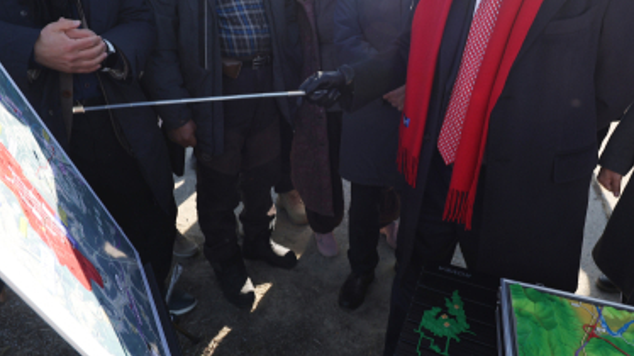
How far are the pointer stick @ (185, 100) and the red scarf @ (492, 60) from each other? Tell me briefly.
Taking depth into account, the pointer stick @ (185, 100) and the red scarf @ (492, 60) are 70.1 cm apart.

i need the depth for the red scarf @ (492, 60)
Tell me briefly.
The camera sees the red scarf @ (492, 60) at a depth of 109.3 cm.

